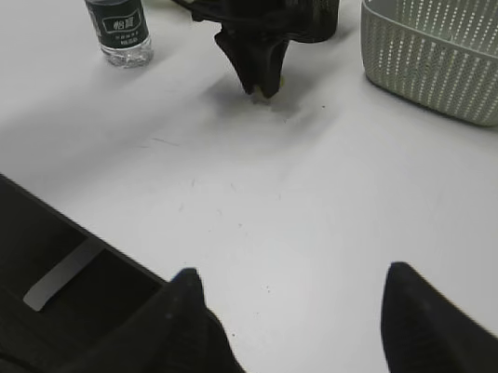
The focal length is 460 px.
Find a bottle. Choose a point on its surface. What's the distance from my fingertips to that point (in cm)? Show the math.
Where the fingertips would meet: at (296, 301), depth ≈ 12.1 cm
Bottle: at (118, 19), depth ≈ 50.6 cm
Forward = object depth - fingertip depth = 50.6 - 12.1 = 38.5 cm
Right of the fingertips ≈ -19.8 cm
Down from the fingertips ≈ -23.1 cm
Distance = sqrt(forward^2 + right^2 + down^2) = sqrt(38.5^2 + (-19.8)^2 + (-23.1)^2) = 49.1 cm
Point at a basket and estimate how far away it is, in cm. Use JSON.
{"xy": [466, 59], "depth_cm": 44.3}
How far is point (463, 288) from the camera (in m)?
0.378
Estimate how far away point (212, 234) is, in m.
0.407
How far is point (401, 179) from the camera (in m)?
0.451
